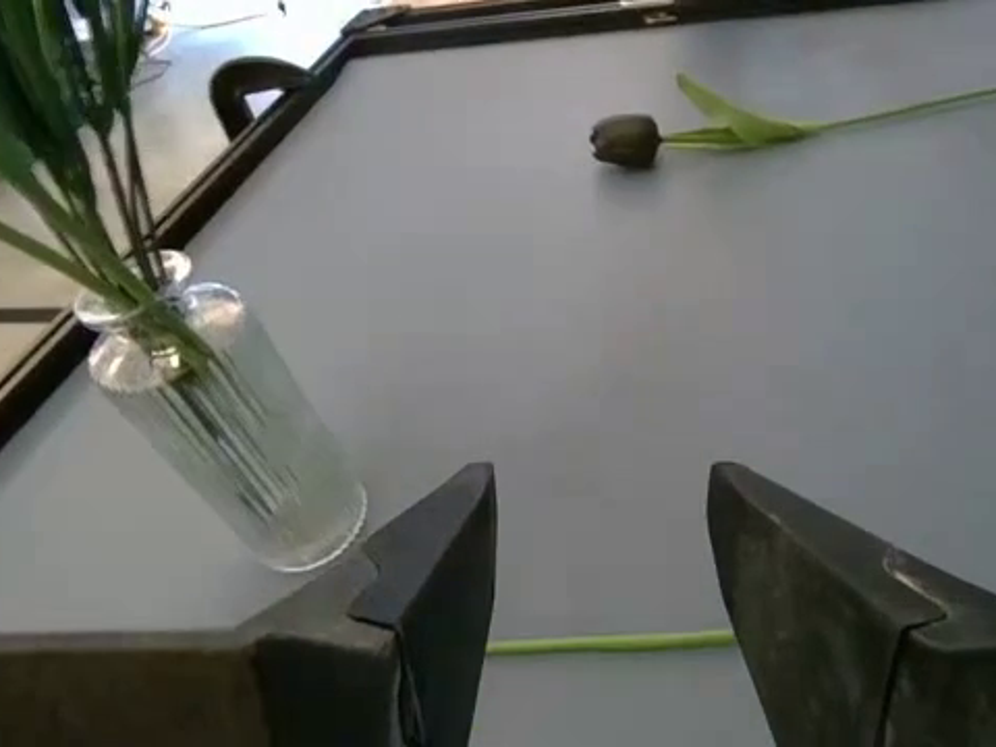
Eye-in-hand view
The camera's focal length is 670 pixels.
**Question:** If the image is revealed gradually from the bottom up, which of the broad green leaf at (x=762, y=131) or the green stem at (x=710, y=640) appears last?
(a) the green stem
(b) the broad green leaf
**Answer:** (b) the broad green leaf

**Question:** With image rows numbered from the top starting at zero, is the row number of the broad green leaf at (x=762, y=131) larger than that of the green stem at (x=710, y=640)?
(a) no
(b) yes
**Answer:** (a) no

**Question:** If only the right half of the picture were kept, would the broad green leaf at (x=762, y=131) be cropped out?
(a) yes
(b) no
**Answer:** (b) no

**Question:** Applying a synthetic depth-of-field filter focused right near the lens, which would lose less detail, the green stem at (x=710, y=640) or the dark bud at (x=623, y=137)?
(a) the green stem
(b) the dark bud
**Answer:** (a) the green stem

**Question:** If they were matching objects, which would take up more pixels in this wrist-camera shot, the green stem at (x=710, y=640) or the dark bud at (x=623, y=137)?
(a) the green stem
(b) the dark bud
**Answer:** (a) the green stem

